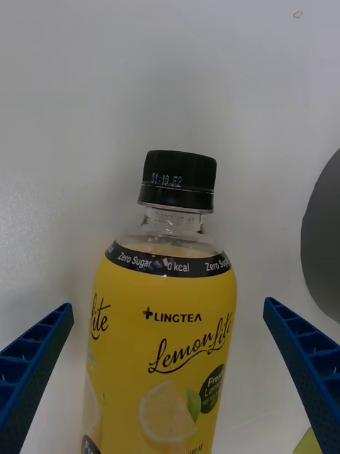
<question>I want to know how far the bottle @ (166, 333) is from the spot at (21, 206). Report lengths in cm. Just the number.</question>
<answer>9.0</answer>
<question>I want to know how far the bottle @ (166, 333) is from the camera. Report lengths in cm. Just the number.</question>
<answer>9.5</answer>
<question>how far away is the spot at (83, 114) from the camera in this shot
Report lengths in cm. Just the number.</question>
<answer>13.1</answer>
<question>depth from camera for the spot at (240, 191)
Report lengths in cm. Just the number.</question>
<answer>16.6</answer>
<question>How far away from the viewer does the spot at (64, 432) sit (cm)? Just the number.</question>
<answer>15.6</answer>
